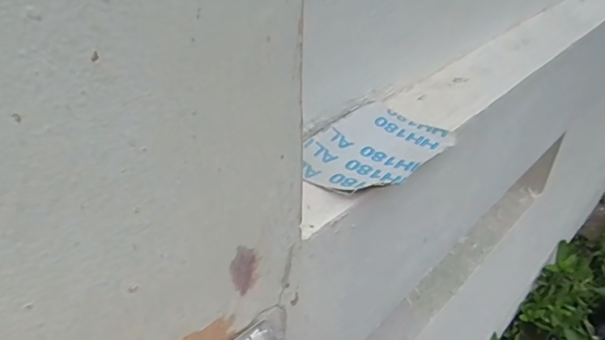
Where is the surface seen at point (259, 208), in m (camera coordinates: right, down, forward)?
(-0.018, 0.017, 0.212)

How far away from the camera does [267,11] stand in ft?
0.55

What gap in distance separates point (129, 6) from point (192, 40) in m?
0.02

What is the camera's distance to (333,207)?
0.27 metres

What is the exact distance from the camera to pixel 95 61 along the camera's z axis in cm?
13.4

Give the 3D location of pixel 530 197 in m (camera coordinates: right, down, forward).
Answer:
(0.511, 0.061, 1.046)

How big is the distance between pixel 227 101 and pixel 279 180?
0.05 m

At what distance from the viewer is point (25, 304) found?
150mm

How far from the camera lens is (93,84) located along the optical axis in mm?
136

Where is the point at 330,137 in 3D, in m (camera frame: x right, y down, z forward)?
(0.018, -0.021, 0.314)

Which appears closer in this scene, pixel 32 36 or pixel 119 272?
pixel 32 36

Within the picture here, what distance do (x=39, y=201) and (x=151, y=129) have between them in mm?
36

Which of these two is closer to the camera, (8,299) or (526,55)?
(8,299)

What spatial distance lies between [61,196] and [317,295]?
0.18 meters

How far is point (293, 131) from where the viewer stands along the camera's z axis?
204mm

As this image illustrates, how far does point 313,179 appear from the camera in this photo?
288 mm

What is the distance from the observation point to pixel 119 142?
149 millimetres

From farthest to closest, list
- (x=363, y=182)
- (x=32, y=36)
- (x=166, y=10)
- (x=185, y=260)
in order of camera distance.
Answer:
1. (x=363, y=182)
2. (x=185, y=260)
3. (x=166, y=10)
4. (x=32, y=36)

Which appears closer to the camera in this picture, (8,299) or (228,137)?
(8,299)

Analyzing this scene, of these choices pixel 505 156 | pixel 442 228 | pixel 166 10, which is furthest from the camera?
pixel 505 156

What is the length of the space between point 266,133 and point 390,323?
66.7cm

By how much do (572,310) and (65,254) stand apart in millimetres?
2166

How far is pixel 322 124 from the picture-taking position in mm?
316
